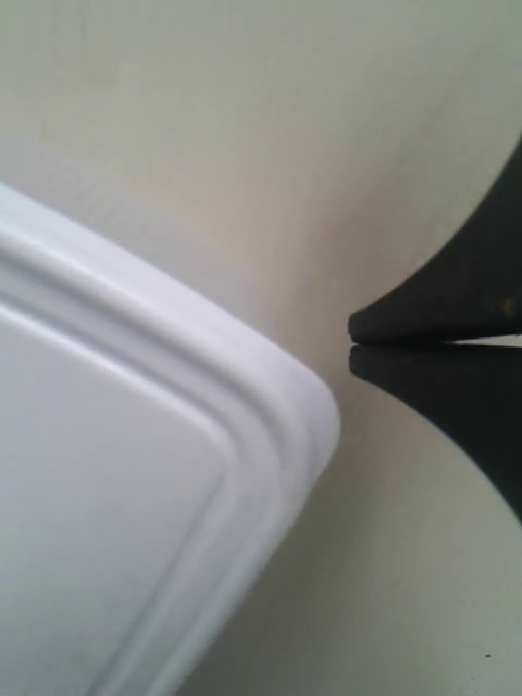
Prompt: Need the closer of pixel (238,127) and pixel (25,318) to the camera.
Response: pixel (238,127)

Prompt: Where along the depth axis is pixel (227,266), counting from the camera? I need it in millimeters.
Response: roughly 141 mm

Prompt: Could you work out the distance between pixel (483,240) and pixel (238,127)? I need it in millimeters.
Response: roughly 75 mm

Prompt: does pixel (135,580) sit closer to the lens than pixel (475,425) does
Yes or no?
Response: no

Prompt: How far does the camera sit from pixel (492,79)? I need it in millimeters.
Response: roughly 120 mm

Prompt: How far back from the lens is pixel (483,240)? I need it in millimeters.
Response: roughly 69 mm

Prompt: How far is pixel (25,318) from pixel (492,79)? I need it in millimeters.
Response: roughly 130 mm

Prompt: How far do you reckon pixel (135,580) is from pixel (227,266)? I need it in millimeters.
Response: roughly 123 mm

